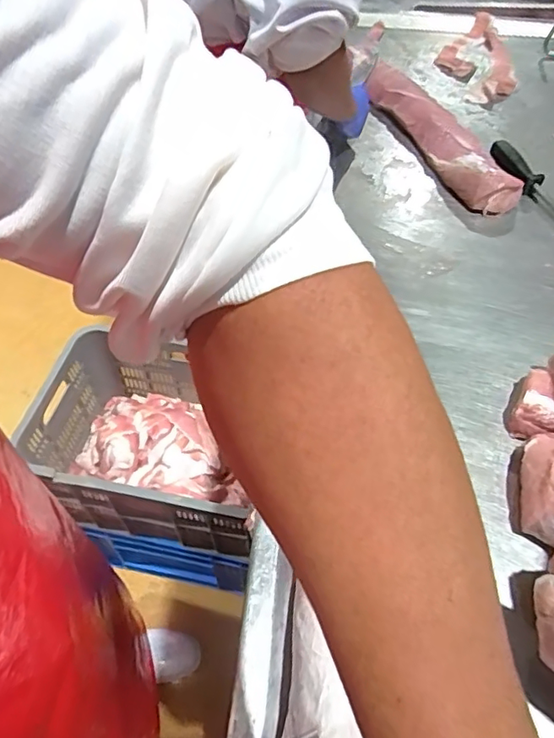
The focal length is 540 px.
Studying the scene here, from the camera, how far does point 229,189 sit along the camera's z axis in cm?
16.2

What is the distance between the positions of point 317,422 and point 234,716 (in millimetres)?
409

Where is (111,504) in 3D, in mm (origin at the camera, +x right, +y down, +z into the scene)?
(-311, 255, 1013)

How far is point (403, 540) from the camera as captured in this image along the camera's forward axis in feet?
0.54

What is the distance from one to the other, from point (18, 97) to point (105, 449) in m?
1.06

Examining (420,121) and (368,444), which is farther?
(420,121)

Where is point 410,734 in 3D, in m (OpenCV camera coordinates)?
(0.038, 0.106, 0.156)

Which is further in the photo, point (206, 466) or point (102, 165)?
point (206, 466)

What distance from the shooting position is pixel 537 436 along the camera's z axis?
1.965 ft

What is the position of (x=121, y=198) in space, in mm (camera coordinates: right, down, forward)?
(-45, -50, 157)

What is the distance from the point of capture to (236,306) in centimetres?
17.5

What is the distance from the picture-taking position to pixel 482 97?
107.4cm

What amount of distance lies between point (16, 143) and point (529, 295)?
0.76 meters

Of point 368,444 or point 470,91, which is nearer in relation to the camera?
point 368,444

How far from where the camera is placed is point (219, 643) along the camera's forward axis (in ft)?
4.03

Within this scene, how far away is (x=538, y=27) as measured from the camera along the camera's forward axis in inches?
47.78

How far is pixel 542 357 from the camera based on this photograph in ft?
2.27

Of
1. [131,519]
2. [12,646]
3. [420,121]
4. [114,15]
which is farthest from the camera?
[131,519]

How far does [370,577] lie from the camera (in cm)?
16.3

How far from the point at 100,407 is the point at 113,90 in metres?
1.22

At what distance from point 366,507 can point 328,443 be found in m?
0.02

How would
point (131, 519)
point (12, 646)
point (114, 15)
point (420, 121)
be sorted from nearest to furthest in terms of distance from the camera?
point (114, 15), point (12, 646), point (420, 121), point (131, 519)

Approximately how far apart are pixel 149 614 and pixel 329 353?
124.9 cm
